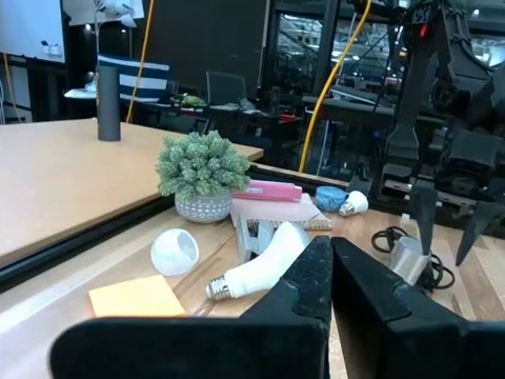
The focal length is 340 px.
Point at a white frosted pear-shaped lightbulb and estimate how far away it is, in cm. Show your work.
Location: (254, 277)
Edges: (221, 299), (305, 232)
Size in pixels = √((305 - 221)² + (299 - 232)²) = 107 px
Physical size ≈ 12.5 cm
Distance from the camera = focal length × physical size / size in pixels = 340 × 12.5 / 107 = 39.7 cm
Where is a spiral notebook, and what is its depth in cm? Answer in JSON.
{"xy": [301, 212], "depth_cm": 64.4}
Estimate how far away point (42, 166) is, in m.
0.741
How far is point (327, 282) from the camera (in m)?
0.072
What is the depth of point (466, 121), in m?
0.413
